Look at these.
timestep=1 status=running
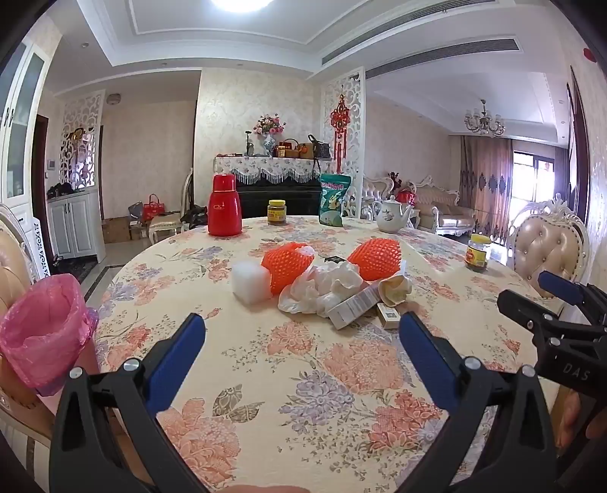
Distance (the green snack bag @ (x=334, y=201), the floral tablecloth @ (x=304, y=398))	923 mm
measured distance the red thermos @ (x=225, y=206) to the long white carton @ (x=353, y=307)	648 mm
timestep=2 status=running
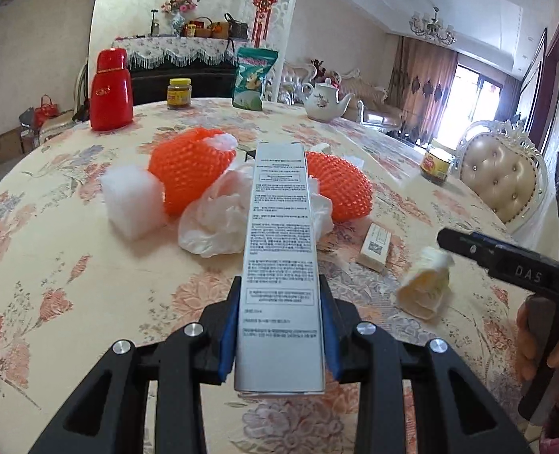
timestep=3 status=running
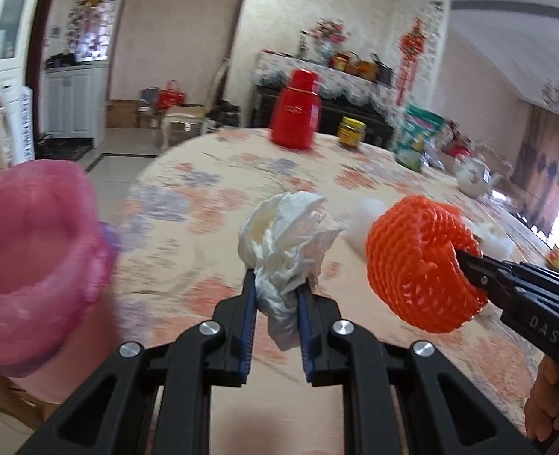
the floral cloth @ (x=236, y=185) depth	445 mm
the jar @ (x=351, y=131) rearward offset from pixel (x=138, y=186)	515 mm
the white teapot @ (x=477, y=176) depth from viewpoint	772 mm
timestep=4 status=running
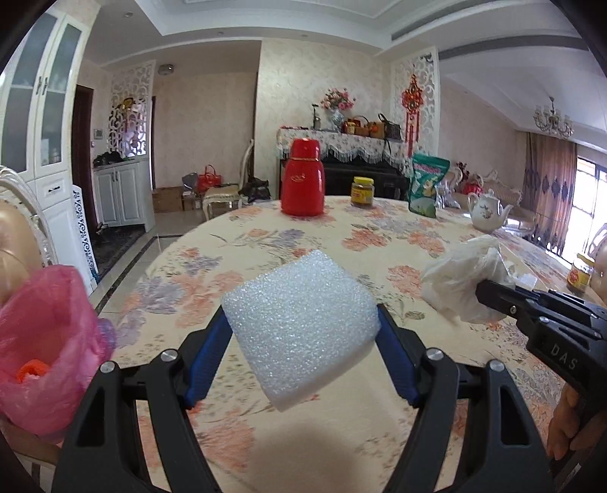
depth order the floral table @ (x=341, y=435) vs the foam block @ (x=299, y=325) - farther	the floral table
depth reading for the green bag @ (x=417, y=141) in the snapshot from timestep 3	855 mm
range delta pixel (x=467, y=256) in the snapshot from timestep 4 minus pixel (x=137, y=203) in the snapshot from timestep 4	-2293 mm
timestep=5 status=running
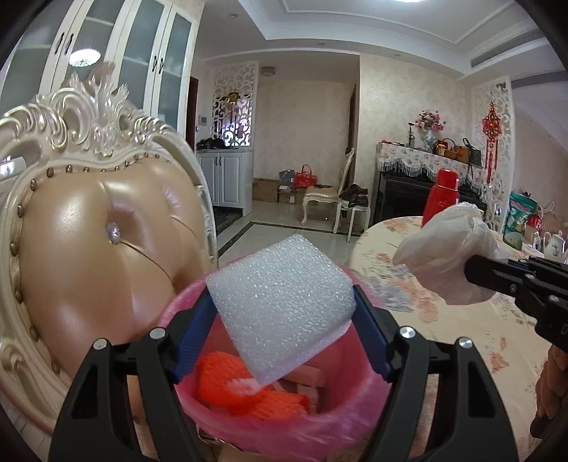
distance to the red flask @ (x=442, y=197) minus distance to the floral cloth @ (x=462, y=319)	352 mm
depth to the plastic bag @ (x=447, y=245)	109 mm
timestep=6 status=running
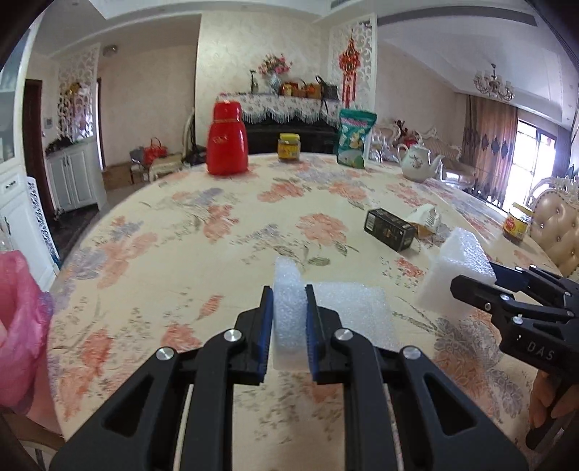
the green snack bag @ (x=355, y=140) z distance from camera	789 mm
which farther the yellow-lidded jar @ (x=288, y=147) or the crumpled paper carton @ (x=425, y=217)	the yellow-lidded jar
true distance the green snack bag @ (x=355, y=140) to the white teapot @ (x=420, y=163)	275 mm
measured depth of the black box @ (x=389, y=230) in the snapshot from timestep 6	334 mm
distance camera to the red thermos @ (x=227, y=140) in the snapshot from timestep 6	606 mm
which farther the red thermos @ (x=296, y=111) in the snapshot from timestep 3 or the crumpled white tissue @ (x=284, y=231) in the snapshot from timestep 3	the red thermos
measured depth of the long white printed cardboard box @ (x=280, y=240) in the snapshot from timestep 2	115 mm
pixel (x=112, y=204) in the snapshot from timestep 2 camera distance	219 mm
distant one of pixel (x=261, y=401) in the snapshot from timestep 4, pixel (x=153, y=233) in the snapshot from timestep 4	pixel (x=153, y=233) in the snapshot from timestep 4
